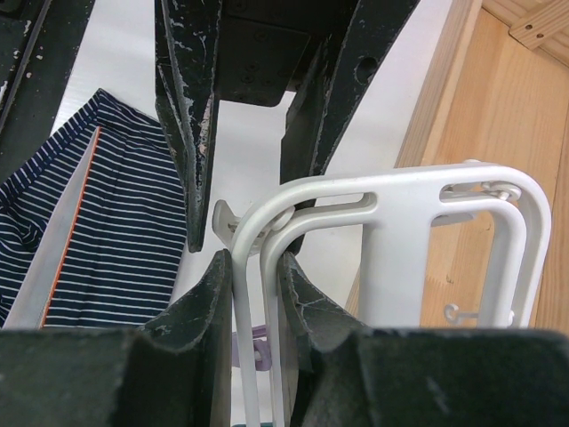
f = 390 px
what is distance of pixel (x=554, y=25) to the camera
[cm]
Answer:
55.2
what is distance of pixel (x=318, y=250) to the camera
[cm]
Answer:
39.0
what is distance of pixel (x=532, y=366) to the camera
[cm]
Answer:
3.3
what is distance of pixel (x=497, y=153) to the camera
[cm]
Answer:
50.7
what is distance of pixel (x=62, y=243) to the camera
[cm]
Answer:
29.2
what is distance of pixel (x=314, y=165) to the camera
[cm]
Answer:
15.0
